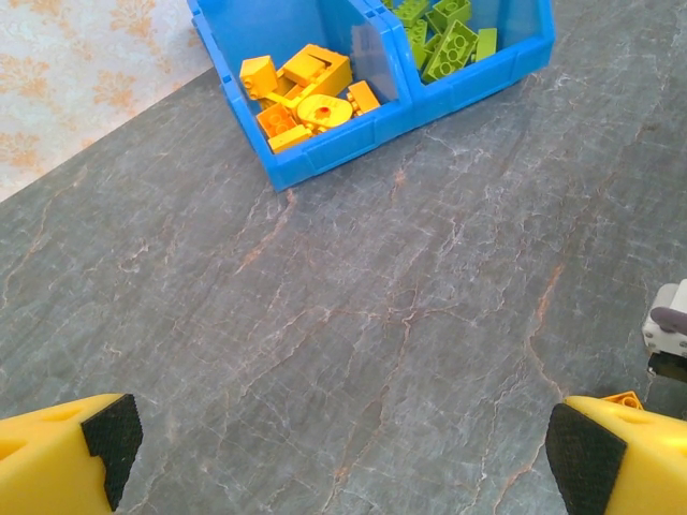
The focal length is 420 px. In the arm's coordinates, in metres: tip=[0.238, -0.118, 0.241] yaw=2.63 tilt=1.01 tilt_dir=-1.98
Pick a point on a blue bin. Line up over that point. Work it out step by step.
Blue bin: pixel (333, 153)
Spot straight below the gripper: (403, 481)
Error right in the picture ≈ -0.041 m
Error up in the picture ≈ 0.277 m
Picture right, in the arm's axes = (cos(yaw), sin(yaw)) = (cos(2.63), sin(2.63)) = (-0.872, 0.490)
Picture up, in the arm's axes = (-sin(yaw), cos(yaw)) = (-0.490, -0.872)
Move = error right × picture right + error up × picture up = -0.041 × (-0.872, 0.490) + 0.277 × (-0.490, -0.872) = (-0.100, -0.262) m
Goal = tip + move = (0.238, -0.118) + (-0.100, -0.262) = (0.138, -0.380) m
Distance to move = √((-0.100)² + (-0.262)²) = 0.280 m
Lined up before the move (within 0.02 m)? 0.280 ≥ 0.02, so no
